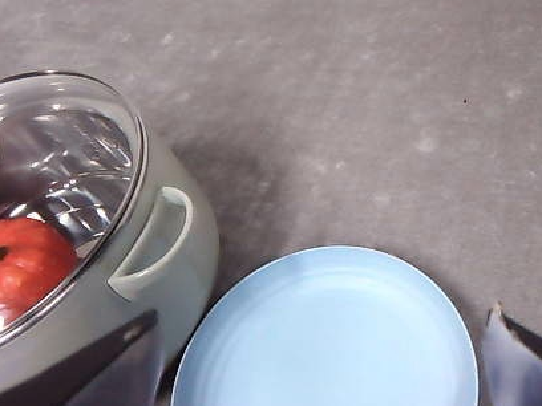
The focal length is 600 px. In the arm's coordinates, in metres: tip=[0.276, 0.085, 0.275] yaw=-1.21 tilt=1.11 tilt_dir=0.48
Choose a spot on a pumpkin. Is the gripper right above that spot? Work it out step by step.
Pumpkin: pixel (15, 270)
Where the gripper would land: below the image
Gap right in the image ≈ -0.242 m
Gap up in the image ≈ 0.162 m
Image right, in the arm's axes = (cos(yaw), sin(yaw)) = (cos(-1.21), sin(-1.21)) = (0.353, -0.936)
Image up, in the arm's axes = (-sin(yaw), cos(yaw)) = (0.936, 0.353)
Move = gap right × image right + gap up × image up = -0.242 × (0.353, -0.936) + 0.162 × (0.936, 0.353) = (0.066, 0.284) m
Target = tip + move = (0.276, 0.085) + (0.066, 0.284) = (0.342, 0.369) m
Distance to move = √(0.066² + 0.284²) = 0.292 m
Lined up (within 0.02 m)? 0.292 ≥ 0.02, so no
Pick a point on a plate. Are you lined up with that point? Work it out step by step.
Plate: pixel (327, 385)
Where the gripper would land: below the image
Gap right in the image ≈ -0.054 m
Gap up in the image ≈ 0.107 m
Image right, in the arm's axes = (cos(yaw), sin(yaw)) = (cos(-1.21), sin(-1.21)) = (0.353, -0.936)
Image up, in the arm's axes = (-sin(yaw), cos(yaw)) = (0.936, 0.353)
Move = gap right × image right + gap up × image up = -0.054 × (0.353, -0.936) + 0.107 × (0.936, 0.353) = (0.081, 0.088) m
Target = tip + move = (0.276, 0.085) + (0.081, 0.088) = (0.357, 0.173) m
Distance to move = √(0.081² + 0.088²) = 0.120 m
Lined up (within 0.02 m)? 0.120 ≥ 0.02, so no
